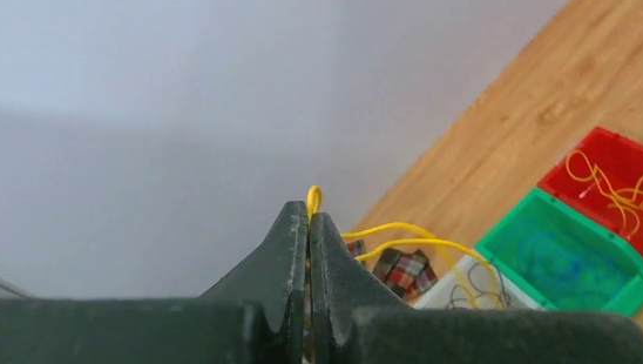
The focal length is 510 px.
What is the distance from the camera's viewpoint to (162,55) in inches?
26.46

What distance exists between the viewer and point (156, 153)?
2.388 ft

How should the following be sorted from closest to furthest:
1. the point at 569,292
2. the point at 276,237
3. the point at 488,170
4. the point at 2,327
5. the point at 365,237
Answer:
the point at 2,327 < the point at 276,237 < the point at 569,292 < the point at 488,170 < the point at 365,237

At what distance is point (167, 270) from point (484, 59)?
67.6 centimetres

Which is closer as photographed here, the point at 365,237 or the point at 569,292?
the point at 569,292

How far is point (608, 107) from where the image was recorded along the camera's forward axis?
31.31 inches

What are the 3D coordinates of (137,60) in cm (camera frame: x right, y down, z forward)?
(-24.5, -16.2, 66.0)

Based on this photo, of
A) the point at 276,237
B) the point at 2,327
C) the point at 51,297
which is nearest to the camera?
the point at 2,327

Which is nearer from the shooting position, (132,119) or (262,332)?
(262,332)

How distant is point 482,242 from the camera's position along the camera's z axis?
696mm

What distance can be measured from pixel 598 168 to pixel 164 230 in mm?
633

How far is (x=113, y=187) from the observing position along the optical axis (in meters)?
0.72

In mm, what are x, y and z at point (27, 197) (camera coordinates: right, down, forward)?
(-396, 21, 671)

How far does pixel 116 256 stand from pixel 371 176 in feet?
1.48

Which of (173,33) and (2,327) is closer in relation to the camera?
(2,327)

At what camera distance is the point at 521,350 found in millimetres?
34

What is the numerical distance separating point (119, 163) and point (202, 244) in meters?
0.20

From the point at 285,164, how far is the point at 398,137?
223 mm

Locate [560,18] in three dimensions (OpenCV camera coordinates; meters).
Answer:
(0.459, -0.316, 0.963)

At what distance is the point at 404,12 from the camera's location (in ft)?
2.68

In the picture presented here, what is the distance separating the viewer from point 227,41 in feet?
2.31

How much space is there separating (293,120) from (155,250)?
299 millimetres

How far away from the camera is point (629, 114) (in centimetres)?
76.7
